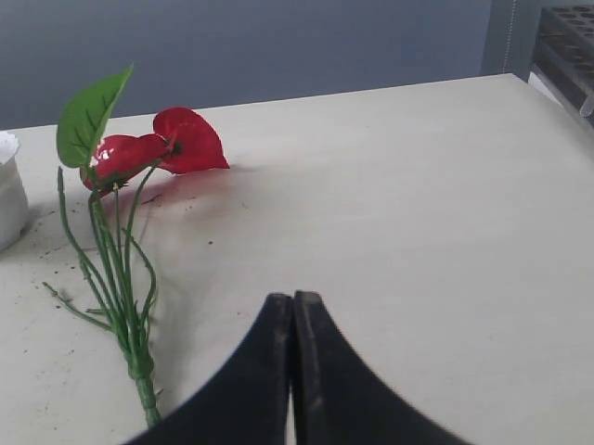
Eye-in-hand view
The range from the camera to the flower @ (x=197, y=148) is 0.52 meters.
In this image, the flower @ (x=197, y=148) sits on the gripper's left.
